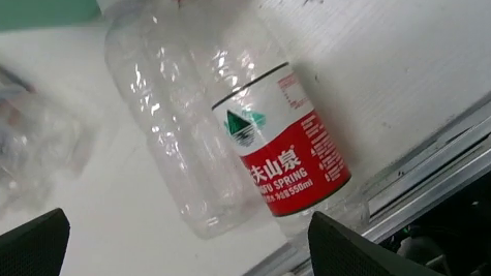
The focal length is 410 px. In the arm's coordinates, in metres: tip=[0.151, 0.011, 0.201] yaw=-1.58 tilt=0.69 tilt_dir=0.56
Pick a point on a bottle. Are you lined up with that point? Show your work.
Bottle: pixel (149, 64)
Spot straight below the gripper: (276, 138)
Error right in the picture: about -0.131 m
Error up in the picture: about 0.039 m
Picture right, in the arm's axes = (cos(yaw), sin(yaw)) = (cos(-1.58), sin(-1.58)) = (-0.009, -1.000)
Picture up, in the arm's axes = (-sin(yaw), cos(yaw)) = (1.000, -0.009)
Move = error right * picture right + error up * picture up = -0.131 * (-0.009, -1.000) + 0.039 * (1.000, -0.009) = (0.040, 0.131) m
Goal = tip + move = (0.151, 0.011) + (0.040, 0.131) = (0.191, 0.142) m
Length of the move = sqrt(0.040^2 + 0.131^2) = 0.137 m
Lined up (within 0.02 m)? 0.137 >= 0.02, so no
